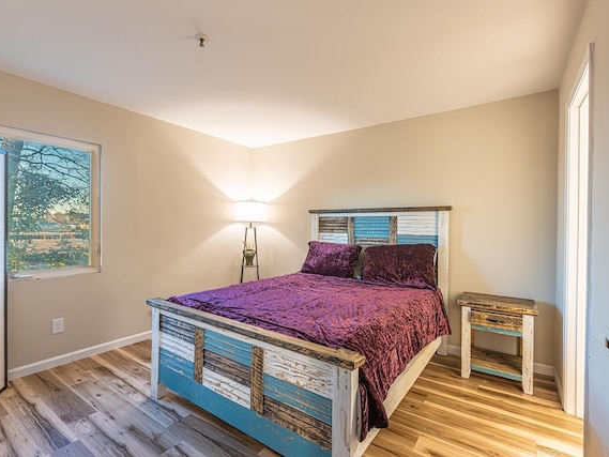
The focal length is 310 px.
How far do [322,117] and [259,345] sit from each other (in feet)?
8.12

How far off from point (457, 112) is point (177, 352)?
126 inches

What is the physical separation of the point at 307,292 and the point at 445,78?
6.61 feet

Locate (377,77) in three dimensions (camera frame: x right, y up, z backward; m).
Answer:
(0.56, 1.17, -2.39)

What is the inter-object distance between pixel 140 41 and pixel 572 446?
350cm

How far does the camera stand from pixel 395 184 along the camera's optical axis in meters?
3.38

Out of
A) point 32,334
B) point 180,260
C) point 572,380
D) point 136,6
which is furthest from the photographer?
point 180,260

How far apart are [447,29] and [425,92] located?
877 mm

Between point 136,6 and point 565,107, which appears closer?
point 136,6

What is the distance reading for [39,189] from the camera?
257 centimetres

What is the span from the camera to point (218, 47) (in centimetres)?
200

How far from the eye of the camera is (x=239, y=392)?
173 centimetres

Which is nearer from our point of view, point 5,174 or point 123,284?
point 5,174

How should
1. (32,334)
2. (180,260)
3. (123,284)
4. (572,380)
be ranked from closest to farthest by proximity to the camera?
(572,380) < (32,334) < (123,284) < (180,260)

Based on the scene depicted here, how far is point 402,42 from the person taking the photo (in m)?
1.93

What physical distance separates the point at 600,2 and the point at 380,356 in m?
1.86

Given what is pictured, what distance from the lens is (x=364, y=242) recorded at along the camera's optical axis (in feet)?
11.4

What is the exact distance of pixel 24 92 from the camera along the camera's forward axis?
2402 millimetres

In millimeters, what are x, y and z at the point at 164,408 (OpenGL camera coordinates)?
(-935, -1198, -2029)

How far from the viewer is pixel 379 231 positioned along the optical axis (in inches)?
133

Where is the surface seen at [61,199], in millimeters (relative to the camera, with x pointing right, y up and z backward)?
(-2173, 258, -2702)

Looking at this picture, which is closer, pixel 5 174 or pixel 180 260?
pixel 5 174

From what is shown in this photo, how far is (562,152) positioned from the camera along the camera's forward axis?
2.34m
